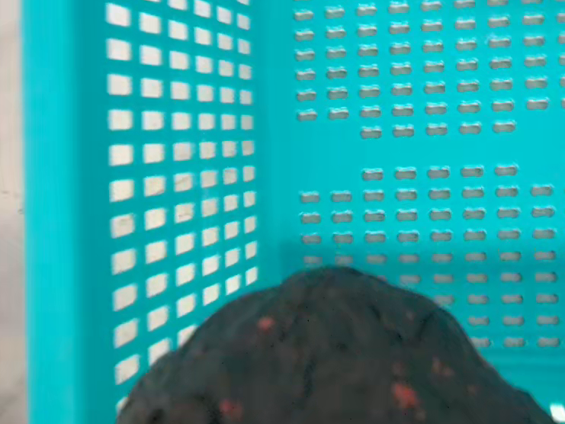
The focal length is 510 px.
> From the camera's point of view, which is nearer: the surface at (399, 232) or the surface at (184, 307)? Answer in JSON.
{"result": "surface at (184, 307)"}
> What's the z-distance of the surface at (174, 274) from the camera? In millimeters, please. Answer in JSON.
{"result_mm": 202}
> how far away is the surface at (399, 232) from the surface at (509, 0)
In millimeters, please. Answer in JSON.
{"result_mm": 114}
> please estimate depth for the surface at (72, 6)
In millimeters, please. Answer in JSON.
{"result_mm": 159}
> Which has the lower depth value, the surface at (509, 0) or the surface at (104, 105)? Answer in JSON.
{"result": "surface at (104, 105)"}
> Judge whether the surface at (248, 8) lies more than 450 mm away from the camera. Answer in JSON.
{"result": false}
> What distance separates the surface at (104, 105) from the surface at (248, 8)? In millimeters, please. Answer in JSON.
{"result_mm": 92}
